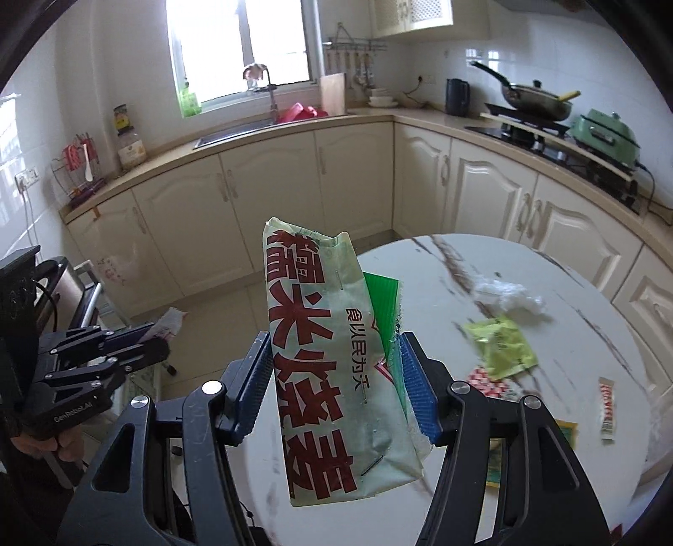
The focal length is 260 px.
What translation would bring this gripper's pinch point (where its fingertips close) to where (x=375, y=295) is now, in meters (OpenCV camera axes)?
(0.020, -0.025, 0.000)

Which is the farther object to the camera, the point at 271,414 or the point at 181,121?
the point at 181,121

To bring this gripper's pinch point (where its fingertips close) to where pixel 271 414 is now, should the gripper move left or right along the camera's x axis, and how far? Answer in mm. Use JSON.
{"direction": "left", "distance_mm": 61}

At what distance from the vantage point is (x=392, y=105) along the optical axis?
1448mm

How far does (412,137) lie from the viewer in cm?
110.0

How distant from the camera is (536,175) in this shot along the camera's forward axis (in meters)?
0.588

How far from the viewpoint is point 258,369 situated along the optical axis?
8.9 cm

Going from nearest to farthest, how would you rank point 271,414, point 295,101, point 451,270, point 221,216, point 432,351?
point 271,414, point 432,351, point 451,270, point 221,216, point 295,101

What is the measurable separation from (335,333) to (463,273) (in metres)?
0.302

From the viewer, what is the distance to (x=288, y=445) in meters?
0.082

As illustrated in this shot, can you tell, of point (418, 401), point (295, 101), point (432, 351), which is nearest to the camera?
point (418, 401)

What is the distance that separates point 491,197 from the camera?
0.809m

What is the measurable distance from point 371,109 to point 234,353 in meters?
1.550

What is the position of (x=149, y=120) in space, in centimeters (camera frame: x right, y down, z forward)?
(-113.6, -93.1, 110.2)

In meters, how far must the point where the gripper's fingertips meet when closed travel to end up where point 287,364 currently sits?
0.037

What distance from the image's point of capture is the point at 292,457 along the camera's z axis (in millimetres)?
79

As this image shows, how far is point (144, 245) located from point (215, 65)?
4.011 ft

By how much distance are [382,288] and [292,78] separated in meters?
1.890

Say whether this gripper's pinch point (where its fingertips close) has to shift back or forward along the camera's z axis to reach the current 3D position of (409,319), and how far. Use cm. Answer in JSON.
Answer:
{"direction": "forward", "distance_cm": 16.5}

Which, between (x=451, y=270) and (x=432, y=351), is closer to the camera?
(x=432, y=351)

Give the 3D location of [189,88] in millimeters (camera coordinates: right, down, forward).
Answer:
(-895, -1135, 1133)

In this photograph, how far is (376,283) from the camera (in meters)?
0.132

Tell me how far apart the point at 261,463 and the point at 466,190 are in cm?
108.3

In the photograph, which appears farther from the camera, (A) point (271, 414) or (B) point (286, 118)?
(B) point (286, 118)

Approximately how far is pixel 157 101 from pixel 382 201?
5.068 feet

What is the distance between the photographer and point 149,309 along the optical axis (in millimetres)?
1225

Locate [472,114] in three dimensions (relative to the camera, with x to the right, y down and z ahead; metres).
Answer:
(0.852, -0.957, 1.211)
